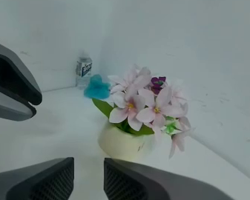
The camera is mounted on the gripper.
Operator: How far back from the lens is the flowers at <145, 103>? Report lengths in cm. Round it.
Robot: 17 centimeters.
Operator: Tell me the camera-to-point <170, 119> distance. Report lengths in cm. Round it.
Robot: 18 centimeters.
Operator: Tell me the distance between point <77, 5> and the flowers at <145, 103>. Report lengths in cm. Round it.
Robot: 50 centimeters.
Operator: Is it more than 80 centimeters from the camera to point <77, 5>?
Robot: No.
